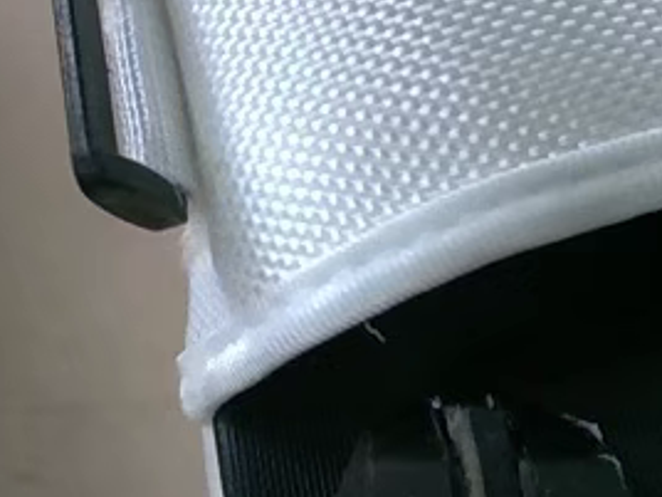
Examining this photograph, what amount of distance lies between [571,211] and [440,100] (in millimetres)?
15

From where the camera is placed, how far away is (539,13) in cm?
8.5

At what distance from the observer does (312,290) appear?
0.290 ft

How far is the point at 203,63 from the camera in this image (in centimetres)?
10.1

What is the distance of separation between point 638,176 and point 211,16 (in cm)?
4.7

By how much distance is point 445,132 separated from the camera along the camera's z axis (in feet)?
0.277

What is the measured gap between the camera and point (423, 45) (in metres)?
0.088

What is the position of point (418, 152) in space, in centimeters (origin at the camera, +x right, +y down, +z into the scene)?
(0.8, -0.8, 8.5)

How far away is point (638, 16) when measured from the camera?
85 mm

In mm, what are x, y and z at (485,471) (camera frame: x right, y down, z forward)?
(12, 17, 72)

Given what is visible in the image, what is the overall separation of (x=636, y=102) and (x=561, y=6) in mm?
11

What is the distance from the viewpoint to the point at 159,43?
0.335ft

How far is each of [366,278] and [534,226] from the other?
0.015 m

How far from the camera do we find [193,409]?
0.320 ft

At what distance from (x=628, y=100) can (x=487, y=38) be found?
13mm

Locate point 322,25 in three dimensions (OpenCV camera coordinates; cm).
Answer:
(-0.1, -2.1, 9.4)

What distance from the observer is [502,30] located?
0.280 feet
